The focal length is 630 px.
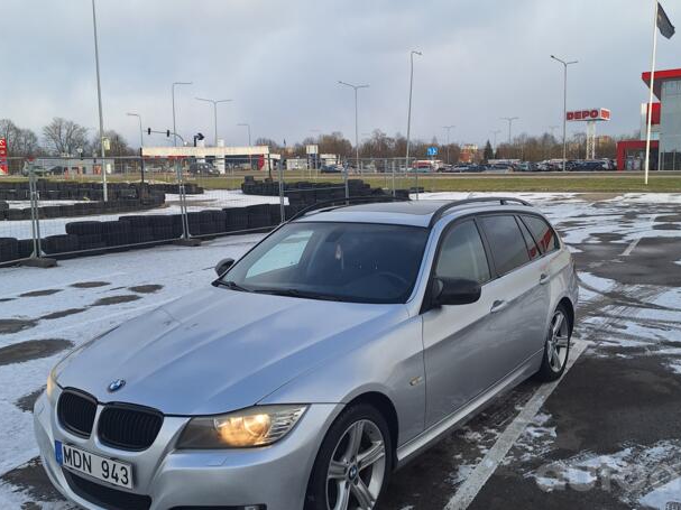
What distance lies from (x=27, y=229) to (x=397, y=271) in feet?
50.9

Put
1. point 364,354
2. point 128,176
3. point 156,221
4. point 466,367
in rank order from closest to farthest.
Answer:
point 364,354, point 466,367, point 156,221, point 128,176

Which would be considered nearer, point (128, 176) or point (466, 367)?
point (466, 367)

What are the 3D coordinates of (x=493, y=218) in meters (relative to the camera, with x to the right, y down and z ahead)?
(1.19, -0.29, 4.92)

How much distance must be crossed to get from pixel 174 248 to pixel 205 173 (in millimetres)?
8507

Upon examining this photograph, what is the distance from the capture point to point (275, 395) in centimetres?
281

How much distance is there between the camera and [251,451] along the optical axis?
8.82 feet

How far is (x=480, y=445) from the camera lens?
4.16 meters

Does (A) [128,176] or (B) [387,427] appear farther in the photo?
(A) [128,176]

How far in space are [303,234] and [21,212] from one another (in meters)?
17.3

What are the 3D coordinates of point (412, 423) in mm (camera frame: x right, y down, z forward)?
(394, 923, 3473)

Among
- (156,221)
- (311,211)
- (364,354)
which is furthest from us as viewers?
(156,221)

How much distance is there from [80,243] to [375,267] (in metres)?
10.4

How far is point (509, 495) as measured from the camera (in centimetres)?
352

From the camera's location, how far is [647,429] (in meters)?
4.38

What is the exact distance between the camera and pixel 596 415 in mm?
4654

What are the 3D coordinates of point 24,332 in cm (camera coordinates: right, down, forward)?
(-354, 86, 707)

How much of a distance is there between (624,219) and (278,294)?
17.0 metres

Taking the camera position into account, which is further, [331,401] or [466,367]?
[466,367]

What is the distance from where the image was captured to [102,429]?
290cm

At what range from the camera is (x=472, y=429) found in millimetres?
4427

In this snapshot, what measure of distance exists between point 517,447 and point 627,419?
102cm

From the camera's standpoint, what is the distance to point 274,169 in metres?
22.3
